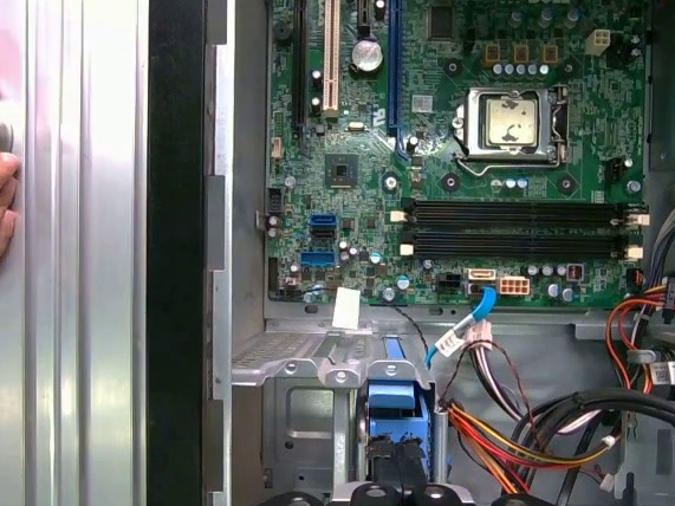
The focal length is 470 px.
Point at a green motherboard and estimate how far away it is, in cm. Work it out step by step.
Position in the image: (458, 138)
Opposite edges: (271, 146), (644, 150)
Size in pixels = √((644 − 271)² + (150 − 146)²) = 373 px
Physical size ≈ 24.4 cm
Depth = focal length × physical size ÷ size in pixels = 470 × 24.4 ÷ 373 = 30.7 cm
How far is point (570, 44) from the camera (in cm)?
30.2
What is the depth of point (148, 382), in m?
0.154
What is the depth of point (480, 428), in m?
0.269
